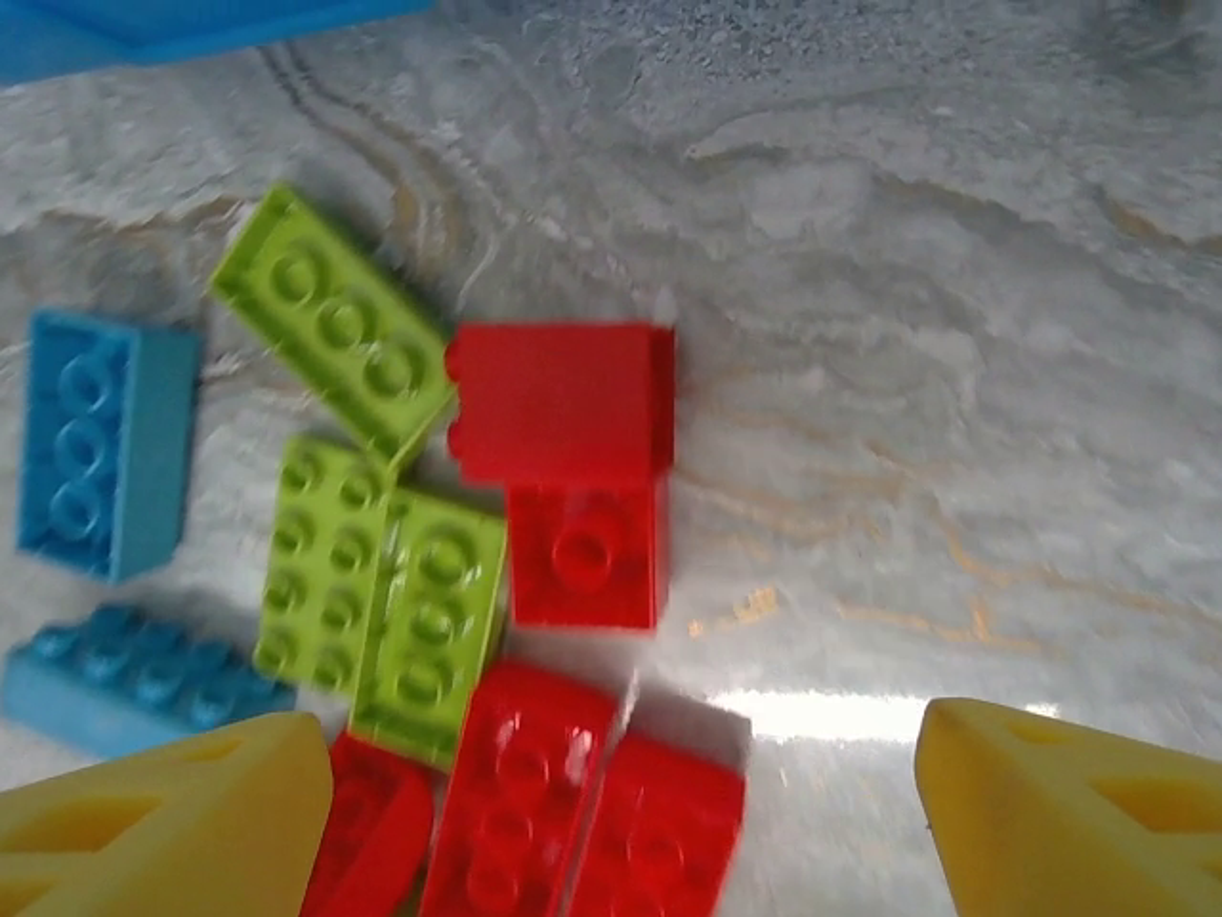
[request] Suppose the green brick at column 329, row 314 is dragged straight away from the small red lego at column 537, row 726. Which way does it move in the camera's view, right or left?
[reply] left
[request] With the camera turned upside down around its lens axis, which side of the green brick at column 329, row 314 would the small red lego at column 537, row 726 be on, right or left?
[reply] left
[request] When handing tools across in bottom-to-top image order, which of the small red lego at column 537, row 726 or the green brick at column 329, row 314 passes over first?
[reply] the small red lego
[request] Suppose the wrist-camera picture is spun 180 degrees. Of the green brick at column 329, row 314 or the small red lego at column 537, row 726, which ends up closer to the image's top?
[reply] the small red lego
